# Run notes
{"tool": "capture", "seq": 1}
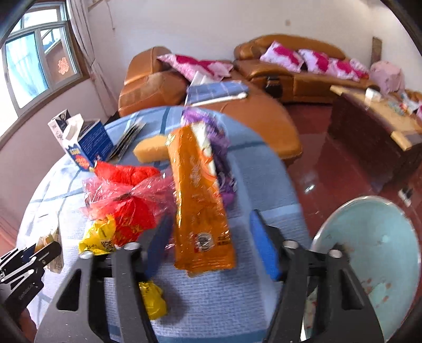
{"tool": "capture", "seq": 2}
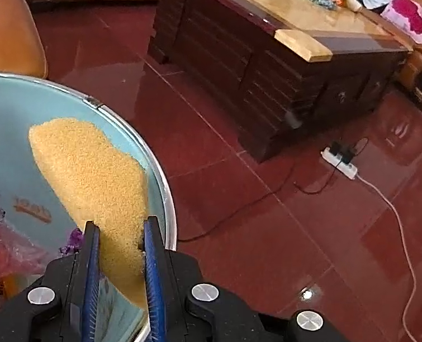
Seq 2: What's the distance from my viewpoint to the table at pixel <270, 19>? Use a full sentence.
The table at pixel <270, 19> lies at roughly 99.6cm from the camera.
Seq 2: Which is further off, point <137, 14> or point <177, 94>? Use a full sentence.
Measured from the camera, the farther of point <137, 14> and point <177, 94> is point <137, 14>.
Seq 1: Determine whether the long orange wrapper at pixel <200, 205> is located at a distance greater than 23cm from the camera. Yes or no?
no
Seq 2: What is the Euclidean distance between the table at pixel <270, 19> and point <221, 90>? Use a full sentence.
The real-world distance between the table at pixel <270, 19> and point <221, 90> is approximately 34.3cm.
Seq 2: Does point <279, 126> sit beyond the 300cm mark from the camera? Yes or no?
no
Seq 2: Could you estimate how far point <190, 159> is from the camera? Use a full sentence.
From the lens, point <190, 159> is about 112.3cm away.
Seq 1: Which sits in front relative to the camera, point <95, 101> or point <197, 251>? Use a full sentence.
Of point <95, 101> and point <197, 251>, the shallower in depth is point <197, 251>.
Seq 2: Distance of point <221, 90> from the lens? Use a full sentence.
Measured from the camera, point <221, 90> is 125.0cm away.
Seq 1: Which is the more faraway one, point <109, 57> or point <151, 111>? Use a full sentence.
Of the two, point <109, 57> and point <151, 111>, the farther is point <109, 57>.
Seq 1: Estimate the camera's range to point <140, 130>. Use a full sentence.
Seen from the camera, point <140, 130> lies at a depth of 31.5cm.
